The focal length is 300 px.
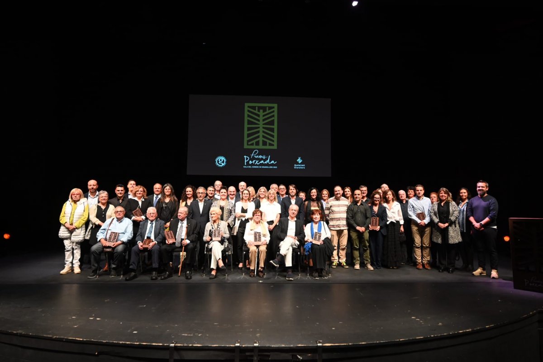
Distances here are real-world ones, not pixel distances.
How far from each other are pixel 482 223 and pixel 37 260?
7.41 meters

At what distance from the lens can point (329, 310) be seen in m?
3.03

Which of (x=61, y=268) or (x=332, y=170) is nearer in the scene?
(x=61, y=268)

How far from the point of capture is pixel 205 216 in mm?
4898

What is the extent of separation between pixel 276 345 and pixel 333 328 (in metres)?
0.60

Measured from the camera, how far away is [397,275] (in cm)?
458

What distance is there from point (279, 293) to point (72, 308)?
7.15 feet

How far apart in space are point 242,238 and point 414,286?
2.59 meters

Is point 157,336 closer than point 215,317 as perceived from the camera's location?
Yes

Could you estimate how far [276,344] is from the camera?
7.37 feet

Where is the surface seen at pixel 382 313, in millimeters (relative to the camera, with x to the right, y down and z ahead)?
(1084, 1297, 2949)

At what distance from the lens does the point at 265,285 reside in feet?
13.0

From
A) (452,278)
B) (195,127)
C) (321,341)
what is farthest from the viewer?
(195,127)

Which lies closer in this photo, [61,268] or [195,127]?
[61,268]

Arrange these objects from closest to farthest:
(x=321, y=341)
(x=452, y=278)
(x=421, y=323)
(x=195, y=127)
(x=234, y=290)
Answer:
(x=321, y=341), (x=421, y=323), (x=234, y=290), (x=452, y=278), (x=195, y=127)

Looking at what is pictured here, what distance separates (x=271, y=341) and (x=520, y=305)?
9.08ft

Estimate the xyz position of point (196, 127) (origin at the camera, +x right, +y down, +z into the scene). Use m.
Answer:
(-1.68, -1.20, 6.75)

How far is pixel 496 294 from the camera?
357 cm

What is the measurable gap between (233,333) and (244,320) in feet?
1.02

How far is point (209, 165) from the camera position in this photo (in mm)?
6695

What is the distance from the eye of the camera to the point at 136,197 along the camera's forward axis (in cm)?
501

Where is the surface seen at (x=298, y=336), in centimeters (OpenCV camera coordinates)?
(22, 123, 238)

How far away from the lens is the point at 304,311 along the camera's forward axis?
9.74 ft
